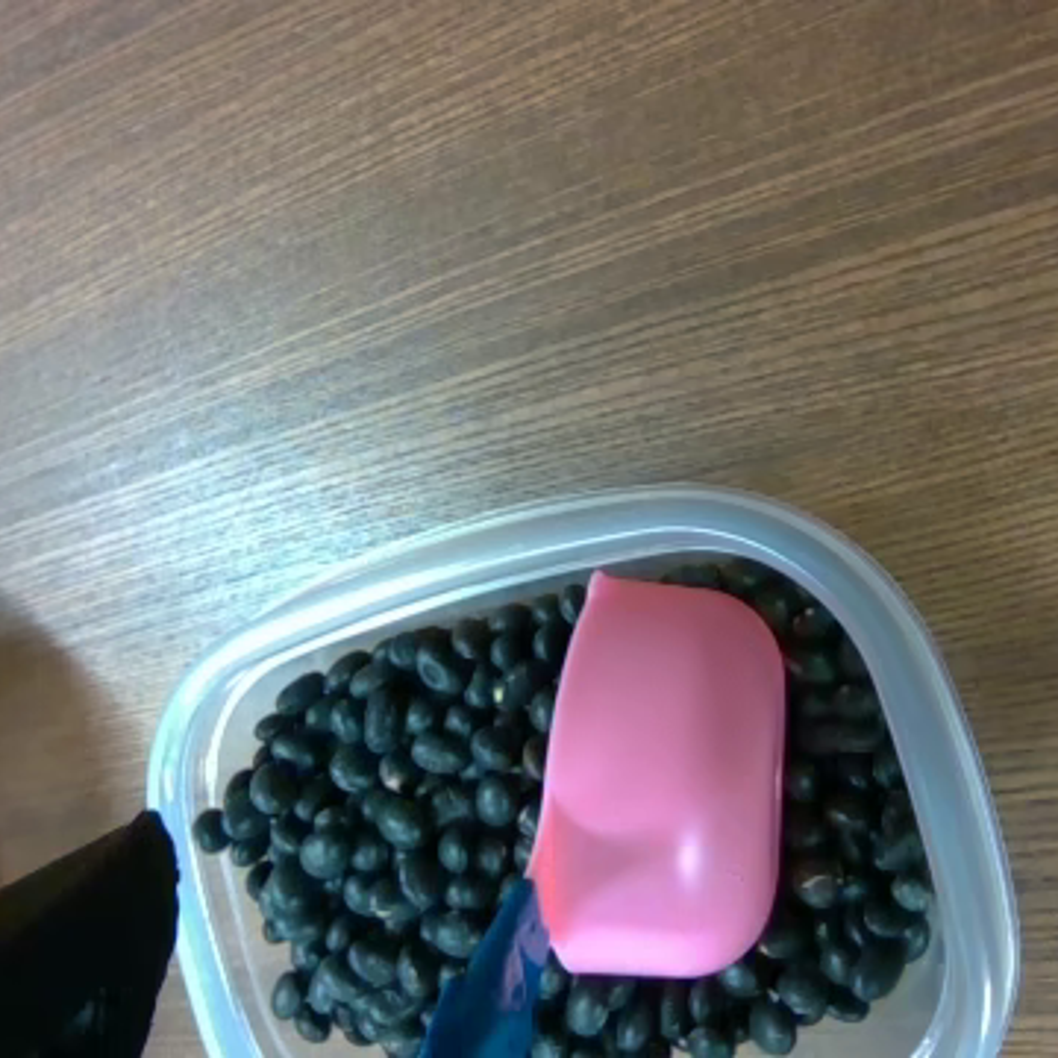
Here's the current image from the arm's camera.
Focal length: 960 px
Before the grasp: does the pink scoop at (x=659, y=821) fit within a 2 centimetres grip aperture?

no

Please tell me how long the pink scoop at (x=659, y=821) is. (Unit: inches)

2.6 inches

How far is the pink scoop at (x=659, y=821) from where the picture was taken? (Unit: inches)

6.2 inches

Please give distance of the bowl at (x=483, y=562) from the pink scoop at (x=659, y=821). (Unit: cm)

5.6 centimetres

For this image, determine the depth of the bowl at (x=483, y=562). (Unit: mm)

175 millimetres

